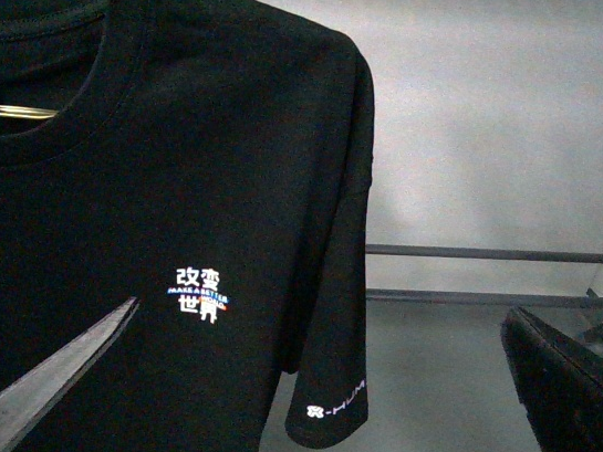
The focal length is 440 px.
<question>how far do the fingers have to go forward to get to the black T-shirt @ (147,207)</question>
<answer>0.184 meters ahead.</answer>
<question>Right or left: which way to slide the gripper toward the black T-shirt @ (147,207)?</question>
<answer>That's left.</answer>
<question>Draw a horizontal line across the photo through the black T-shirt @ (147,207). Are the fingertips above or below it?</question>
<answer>In the photo, the fingertips are below the black T-shirt @ (147,207).</answer>
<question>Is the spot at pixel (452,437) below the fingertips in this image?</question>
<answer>Yes.</answer>
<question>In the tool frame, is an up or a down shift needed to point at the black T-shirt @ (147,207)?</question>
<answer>Move down.</answer>
